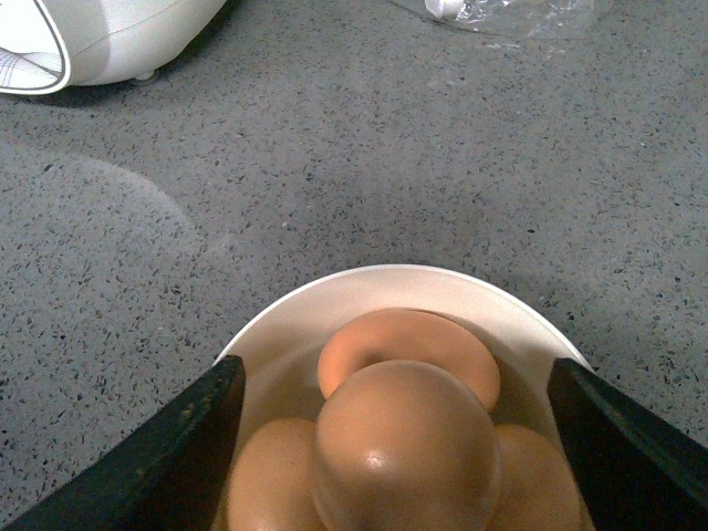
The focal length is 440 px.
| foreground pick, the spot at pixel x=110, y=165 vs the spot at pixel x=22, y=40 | The spot at pixel x=22, y=40. |
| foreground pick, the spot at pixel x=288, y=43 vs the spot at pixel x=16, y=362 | The spot at pixel x=16, y=362. |
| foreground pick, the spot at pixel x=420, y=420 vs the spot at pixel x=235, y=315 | The spot at pixel x=420, y=420. |
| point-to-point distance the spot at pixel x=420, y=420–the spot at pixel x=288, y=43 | 10 inches. |
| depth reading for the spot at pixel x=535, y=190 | 8 inches. |
